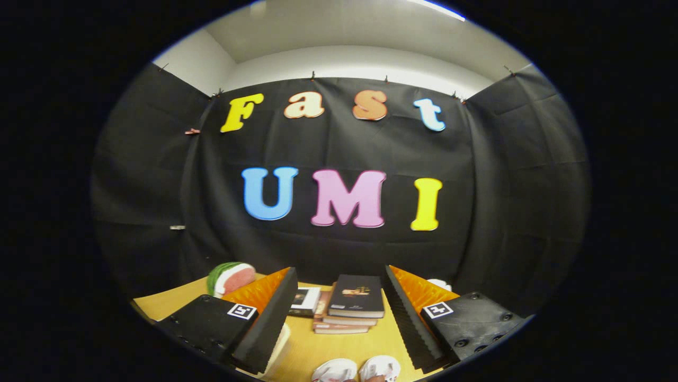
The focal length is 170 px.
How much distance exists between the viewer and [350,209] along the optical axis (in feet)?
2.80

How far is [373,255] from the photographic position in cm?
84.1

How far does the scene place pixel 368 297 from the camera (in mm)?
458

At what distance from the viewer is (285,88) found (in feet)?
2.99

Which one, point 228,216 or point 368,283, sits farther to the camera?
point 228,216

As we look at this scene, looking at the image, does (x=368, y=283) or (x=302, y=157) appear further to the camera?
(x=302, y=157)

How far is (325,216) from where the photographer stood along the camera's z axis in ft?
2.81

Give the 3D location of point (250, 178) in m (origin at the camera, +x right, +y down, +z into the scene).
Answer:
(-0.531, -0.126, 0.881)

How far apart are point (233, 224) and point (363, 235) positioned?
735 mm

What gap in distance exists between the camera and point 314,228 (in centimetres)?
85.5

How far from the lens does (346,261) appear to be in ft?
2.76

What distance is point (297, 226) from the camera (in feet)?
2.81

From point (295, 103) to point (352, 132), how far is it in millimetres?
434

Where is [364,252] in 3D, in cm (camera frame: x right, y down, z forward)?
(10.6, 32.1, 84.3)

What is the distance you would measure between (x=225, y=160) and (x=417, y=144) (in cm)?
116.3

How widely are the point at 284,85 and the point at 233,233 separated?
1.16m

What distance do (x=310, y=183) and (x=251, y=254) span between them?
0.58 metres

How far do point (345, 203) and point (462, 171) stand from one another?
0.73 m

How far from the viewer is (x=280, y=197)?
0.87 m

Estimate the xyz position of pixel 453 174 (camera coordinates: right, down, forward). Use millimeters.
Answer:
(633, -157, 859)
